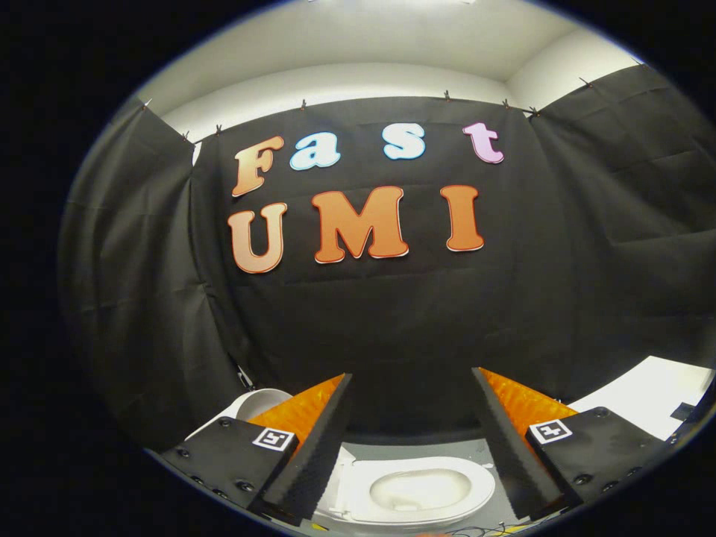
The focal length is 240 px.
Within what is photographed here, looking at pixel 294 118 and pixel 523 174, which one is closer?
pixel 523 174

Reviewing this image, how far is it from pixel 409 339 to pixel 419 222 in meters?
0.586

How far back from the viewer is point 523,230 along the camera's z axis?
38.19 inches

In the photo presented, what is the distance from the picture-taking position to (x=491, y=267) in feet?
3.182

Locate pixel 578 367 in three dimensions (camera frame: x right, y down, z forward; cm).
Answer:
(114.4, 61.7, 79.9)

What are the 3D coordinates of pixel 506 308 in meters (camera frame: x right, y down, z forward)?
(0.668, 0.208, 0.948)

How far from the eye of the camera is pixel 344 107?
3.791 ft

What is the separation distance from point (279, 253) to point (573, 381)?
173.3 cm

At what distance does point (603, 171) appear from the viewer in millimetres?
708

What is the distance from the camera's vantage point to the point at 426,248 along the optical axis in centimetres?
100.5

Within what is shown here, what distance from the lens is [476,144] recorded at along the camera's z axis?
3.456ft

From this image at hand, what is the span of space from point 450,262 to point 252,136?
144.2 cm

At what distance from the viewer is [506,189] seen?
39.64 inches

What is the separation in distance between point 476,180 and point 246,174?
3.945 feet

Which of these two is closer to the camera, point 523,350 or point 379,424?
point 523,350

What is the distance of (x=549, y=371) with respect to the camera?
2.838ft

